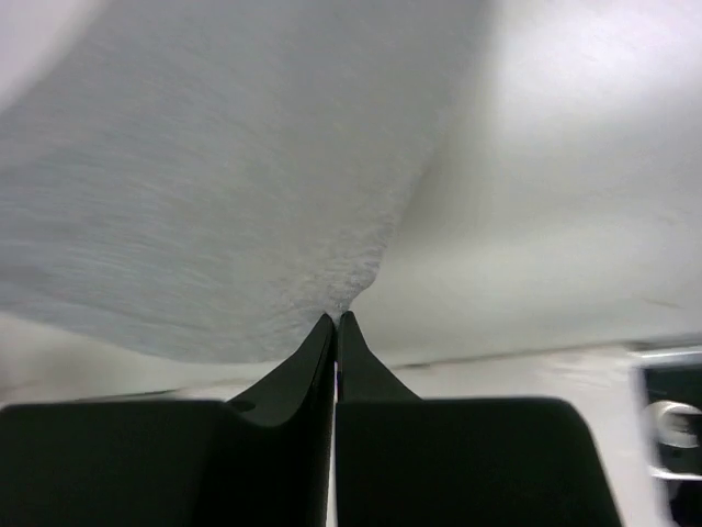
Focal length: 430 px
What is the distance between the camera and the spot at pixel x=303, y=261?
14.5in.
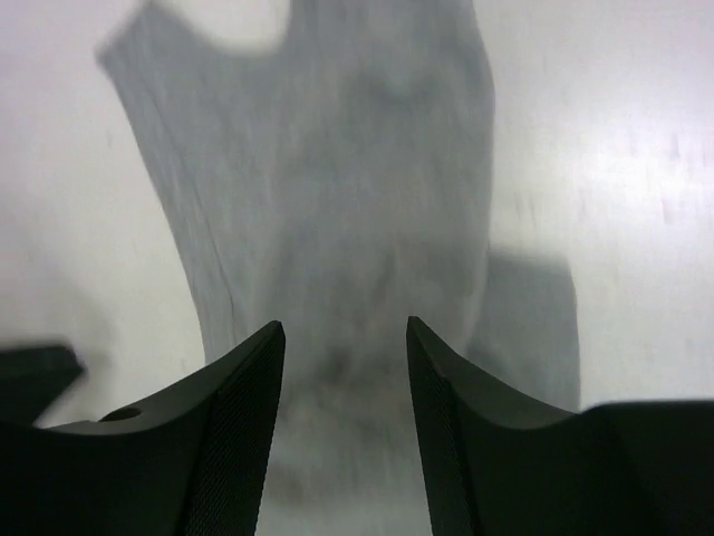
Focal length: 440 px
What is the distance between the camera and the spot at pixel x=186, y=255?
9.4in.
